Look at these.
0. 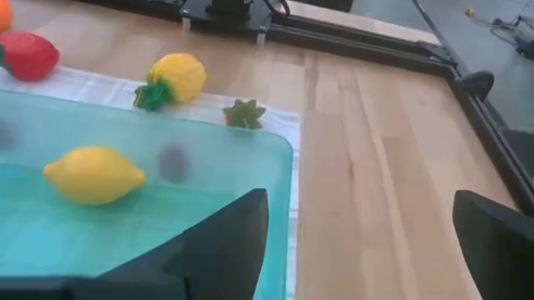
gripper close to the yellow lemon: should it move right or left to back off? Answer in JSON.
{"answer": "right"}

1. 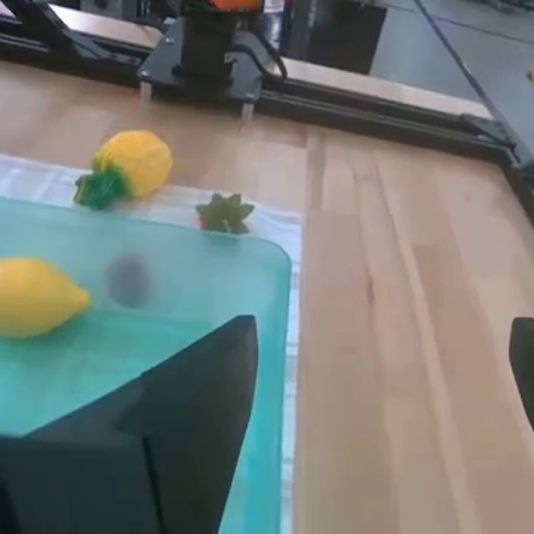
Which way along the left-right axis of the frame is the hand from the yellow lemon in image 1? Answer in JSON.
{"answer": "right"}

